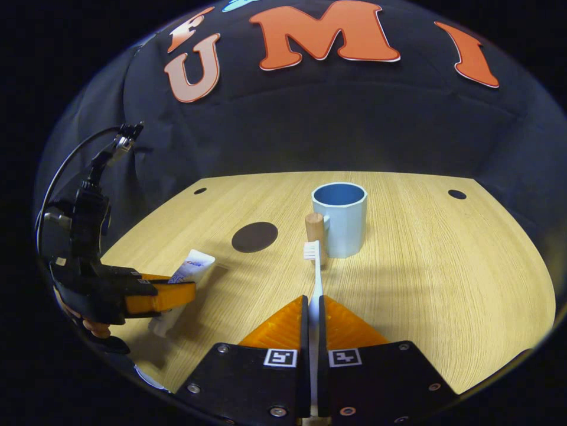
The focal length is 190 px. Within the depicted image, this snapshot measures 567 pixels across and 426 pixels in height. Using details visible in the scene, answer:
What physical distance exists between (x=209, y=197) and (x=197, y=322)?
41.7cm

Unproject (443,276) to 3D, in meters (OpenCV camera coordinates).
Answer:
(0.208, 0.095, 0.171)

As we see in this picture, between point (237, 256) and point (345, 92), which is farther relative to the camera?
point (345, 92)

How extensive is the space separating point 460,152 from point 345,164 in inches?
14.02

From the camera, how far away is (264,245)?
12.11 inches

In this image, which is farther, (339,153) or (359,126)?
(339,153)

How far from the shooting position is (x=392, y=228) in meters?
0.279

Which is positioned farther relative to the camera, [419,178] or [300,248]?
[419,178]

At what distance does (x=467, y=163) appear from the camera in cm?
32.7

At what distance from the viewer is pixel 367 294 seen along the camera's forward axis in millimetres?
190

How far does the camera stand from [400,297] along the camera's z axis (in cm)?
17.1

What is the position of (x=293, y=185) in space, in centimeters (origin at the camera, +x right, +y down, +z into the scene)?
(2.6, -8.2, 49.4)

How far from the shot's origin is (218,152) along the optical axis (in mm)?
617

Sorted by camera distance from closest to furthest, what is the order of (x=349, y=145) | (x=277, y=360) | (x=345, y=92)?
(x=277, y=360) → (x=345, y=92) → (x=349, y=145)

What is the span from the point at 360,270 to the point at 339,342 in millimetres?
169

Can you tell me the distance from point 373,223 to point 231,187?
1.404 ft

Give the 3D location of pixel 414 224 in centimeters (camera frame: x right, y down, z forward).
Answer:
(22.6, 2.2, 27.3)

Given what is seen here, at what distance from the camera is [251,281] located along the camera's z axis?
24.6 cm

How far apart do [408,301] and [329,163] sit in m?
0.454

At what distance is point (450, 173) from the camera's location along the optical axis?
380 mm

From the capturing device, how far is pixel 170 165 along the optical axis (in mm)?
654

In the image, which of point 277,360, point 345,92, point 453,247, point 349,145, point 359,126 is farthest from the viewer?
point 349,145

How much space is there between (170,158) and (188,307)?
66.2 centimetres
